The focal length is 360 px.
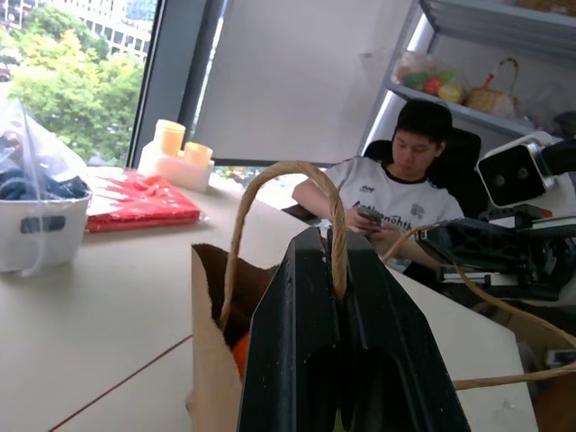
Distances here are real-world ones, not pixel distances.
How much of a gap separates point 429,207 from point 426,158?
16.0cm

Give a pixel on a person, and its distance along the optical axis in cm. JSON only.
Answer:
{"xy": [400, 193], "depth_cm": 117.4}

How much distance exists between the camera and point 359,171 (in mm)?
1232

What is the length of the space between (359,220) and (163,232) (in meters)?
0.64

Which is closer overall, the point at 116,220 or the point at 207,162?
the point at 116,220

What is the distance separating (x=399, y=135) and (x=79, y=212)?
3.179 feet

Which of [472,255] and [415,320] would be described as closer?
[415,320]

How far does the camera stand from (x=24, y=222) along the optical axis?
1.133 feet

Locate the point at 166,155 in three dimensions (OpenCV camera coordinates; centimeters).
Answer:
(-25.0, -12.8, 73.1)

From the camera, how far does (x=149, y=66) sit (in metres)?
1.14

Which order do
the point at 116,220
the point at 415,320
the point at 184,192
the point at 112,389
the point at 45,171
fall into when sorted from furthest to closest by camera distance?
the point at 184,192, the point at 116,220, the point at 45,171, the point at 112,389, the point at 415,320

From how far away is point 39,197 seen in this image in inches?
14.34

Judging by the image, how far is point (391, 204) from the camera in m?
1.17

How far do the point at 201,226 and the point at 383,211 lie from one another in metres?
0.70

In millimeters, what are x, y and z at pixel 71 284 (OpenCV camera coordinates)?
(-243, 76, 394)

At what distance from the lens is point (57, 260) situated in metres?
0.38

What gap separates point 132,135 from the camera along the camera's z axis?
122.4cm

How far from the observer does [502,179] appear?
0.877 feet
